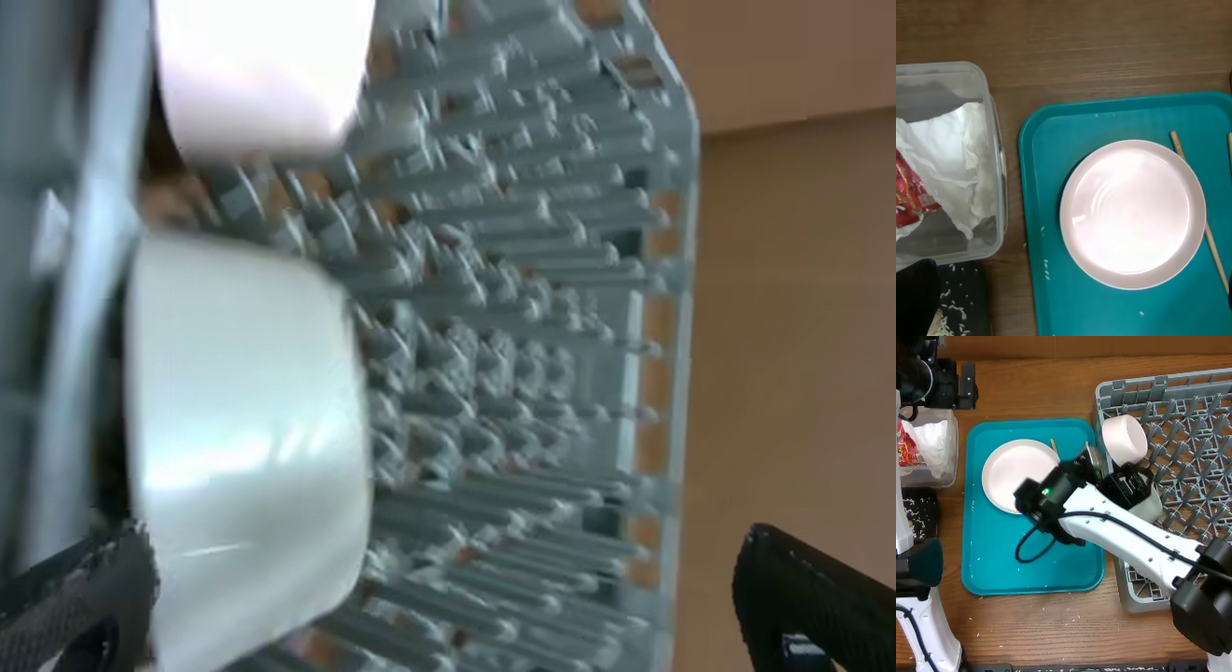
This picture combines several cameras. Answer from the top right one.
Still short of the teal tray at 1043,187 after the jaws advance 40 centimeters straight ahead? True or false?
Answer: False
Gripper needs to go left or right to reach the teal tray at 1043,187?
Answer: The teal tray at 1043,187 is positioned to the gripper's left.
